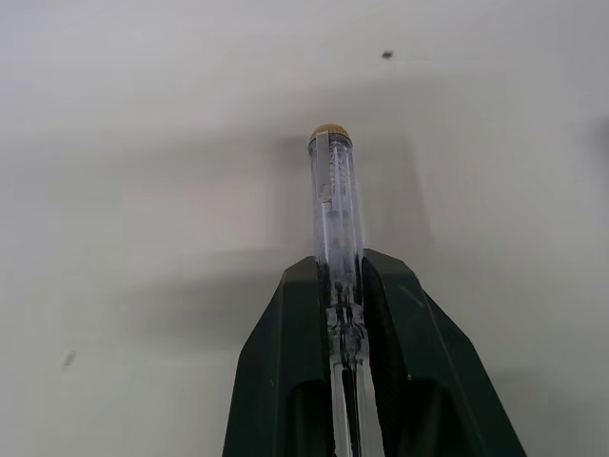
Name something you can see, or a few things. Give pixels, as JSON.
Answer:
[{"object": "clear plastic tester screwdriver", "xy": [334, 189]}]

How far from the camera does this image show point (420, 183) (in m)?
0.119

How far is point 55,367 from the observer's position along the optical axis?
10.3 centimetres

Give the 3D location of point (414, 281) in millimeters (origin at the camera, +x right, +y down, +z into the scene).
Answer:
(22, 11, 75)

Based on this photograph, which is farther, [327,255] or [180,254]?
[180,254]

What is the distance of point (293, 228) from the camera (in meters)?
0.112

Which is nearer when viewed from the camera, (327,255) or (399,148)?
(327,255)

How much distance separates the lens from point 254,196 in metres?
0.121

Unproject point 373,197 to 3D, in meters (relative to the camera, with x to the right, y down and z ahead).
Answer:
(0.021, -0.010, 0.116)

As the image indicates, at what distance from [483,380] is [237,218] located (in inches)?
3.21

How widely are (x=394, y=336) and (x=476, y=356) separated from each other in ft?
0.046

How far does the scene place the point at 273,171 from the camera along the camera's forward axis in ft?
0.407

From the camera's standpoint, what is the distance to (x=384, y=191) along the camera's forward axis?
117 millimetres

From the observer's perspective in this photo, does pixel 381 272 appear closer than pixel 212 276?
Yes

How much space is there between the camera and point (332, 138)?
0.110m

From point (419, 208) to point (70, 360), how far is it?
109 millimetres

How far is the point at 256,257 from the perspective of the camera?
10.9 cm
